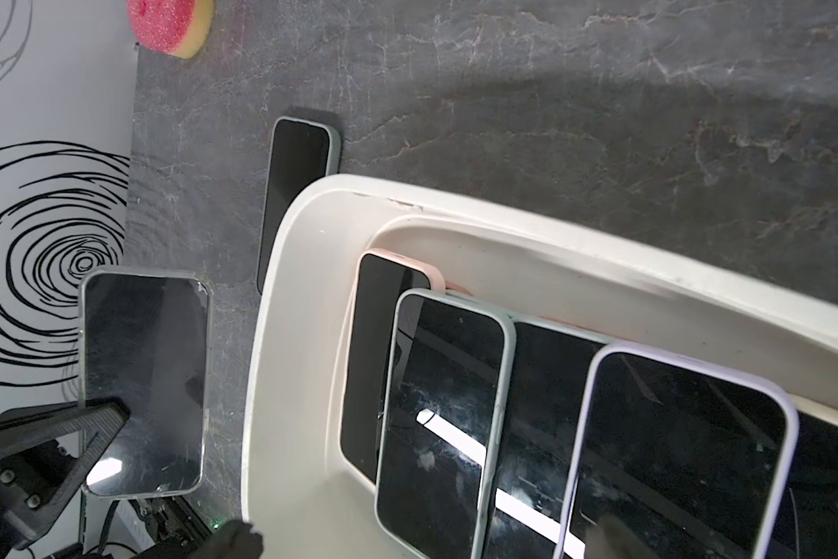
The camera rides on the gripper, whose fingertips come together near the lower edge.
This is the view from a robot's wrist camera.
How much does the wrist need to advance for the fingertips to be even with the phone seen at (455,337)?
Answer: 14.1 centimeters
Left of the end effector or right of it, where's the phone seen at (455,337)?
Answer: Right
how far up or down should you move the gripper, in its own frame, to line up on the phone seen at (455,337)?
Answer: 4.1 centimeters down
